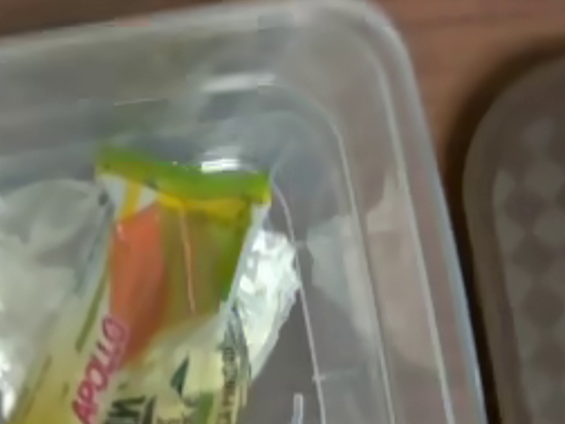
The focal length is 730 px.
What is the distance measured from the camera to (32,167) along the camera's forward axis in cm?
25.4

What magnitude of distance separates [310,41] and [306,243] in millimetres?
94

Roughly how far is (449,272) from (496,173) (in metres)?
0.118

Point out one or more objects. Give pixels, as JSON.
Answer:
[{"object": "yellow-orange snack wrapper", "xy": [140, 400]}]

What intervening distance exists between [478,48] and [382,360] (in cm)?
11.9

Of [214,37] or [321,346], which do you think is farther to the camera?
[321,346]

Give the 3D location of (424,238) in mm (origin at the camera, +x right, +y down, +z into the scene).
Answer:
(30, 6, 170)

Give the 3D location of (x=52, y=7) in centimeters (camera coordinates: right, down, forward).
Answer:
(-8.6, -7.7, 27.0)

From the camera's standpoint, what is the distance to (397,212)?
6.87 inches

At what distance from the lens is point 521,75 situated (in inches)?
11.47

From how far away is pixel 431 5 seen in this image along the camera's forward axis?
29.2 cm

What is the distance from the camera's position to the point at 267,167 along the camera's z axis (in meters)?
0.262

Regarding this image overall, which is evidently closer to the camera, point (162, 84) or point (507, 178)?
point (162, 84)

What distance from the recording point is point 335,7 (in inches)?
6.73

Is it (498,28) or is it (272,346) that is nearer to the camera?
(272,346)

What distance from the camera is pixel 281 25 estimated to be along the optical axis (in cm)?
17.2

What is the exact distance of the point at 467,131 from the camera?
0.933 ft
